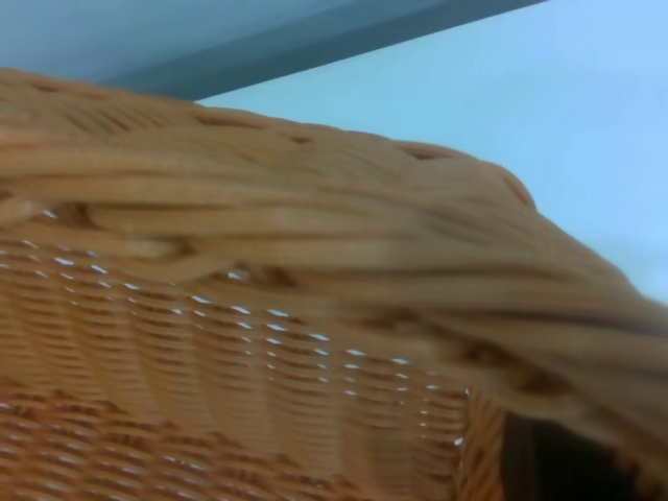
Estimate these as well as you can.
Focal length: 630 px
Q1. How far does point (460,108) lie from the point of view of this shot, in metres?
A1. 0.521 metres

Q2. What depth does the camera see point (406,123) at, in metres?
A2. 0.526 metres

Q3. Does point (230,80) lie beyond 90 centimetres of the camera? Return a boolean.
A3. False

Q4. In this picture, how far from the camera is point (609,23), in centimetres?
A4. 51.2 centimetres

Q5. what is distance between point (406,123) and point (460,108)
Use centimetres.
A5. 4.5 centimetres

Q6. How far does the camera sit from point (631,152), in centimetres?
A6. 49.7 centimetres

